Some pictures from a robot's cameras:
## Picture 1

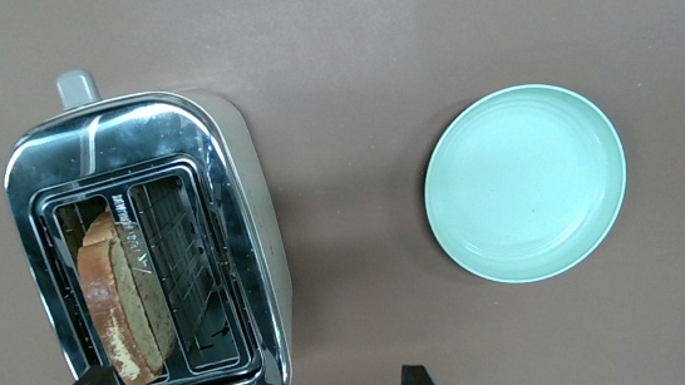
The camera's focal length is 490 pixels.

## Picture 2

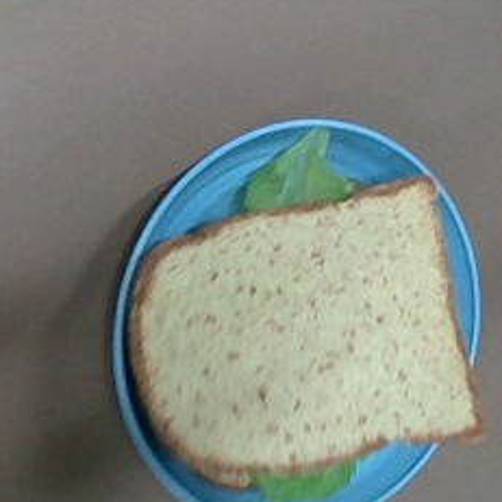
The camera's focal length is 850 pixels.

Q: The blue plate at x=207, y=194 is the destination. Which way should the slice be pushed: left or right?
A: Left.
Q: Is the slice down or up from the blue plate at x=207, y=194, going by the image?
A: Down.
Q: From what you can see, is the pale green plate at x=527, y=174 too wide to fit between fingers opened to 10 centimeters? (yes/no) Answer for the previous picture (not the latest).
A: Yes.
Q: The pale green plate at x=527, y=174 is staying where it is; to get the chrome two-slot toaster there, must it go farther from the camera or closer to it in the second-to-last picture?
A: Farther.
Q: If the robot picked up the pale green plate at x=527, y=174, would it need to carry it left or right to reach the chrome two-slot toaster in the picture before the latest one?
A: Left.
